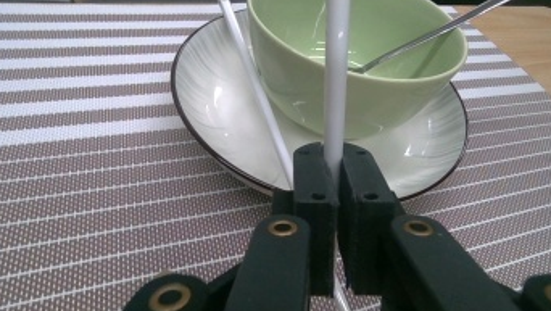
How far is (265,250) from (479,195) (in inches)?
7.67

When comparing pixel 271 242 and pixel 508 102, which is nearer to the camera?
pixel 271 242

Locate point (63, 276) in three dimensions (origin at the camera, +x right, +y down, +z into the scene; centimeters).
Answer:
(-9.1, 5.2, 15.5)

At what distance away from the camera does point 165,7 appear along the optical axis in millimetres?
305

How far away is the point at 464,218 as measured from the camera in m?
0.198

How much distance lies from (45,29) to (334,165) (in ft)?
0.872

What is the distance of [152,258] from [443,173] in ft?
0.493

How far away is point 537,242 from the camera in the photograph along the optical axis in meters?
0.193

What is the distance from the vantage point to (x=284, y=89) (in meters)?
0.181

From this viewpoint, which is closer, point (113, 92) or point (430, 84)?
point (430, 84)

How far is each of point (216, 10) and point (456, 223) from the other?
0.844 feet

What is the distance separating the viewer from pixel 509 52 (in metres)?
0.335

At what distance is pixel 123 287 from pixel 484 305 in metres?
0.146

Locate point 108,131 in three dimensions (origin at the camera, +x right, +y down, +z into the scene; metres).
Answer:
(-0.097, -0.014, 0.209)

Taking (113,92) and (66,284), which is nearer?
(66,284)

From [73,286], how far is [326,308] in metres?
0.110

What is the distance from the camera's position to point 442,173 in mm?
179

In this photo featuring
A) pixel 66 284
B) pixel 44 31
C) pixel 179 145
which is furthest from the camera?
pixel 44 31

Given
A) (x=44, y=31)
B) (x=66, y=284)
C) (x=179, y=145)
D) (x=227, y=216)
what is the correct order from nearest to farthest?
(x=66, y=284)
(x=227, y=216)
(x=179, y=145)
(x=44, y=31)

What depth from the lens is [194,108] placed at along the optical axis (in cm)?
20.2

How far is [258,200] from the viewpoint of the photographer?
0.190 metres

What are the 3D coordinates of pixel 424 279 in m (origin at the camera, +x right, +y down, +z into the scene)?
(0.025, 0.021, 0.057)

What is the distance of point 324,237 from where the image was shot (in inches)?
3.05
